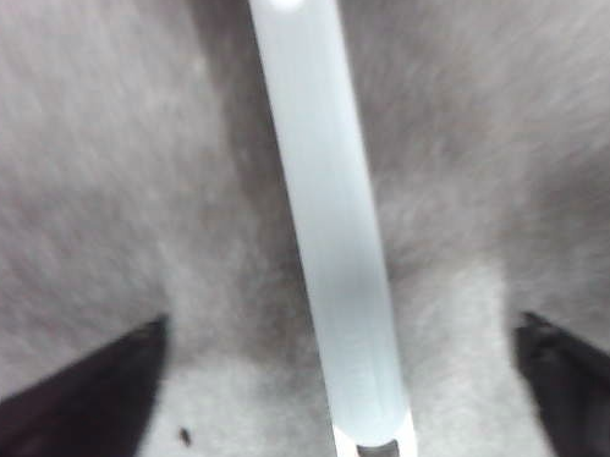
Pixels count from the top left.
The grey handle closer than 1 cm to the fingertips? Reply YES or NO.
NO
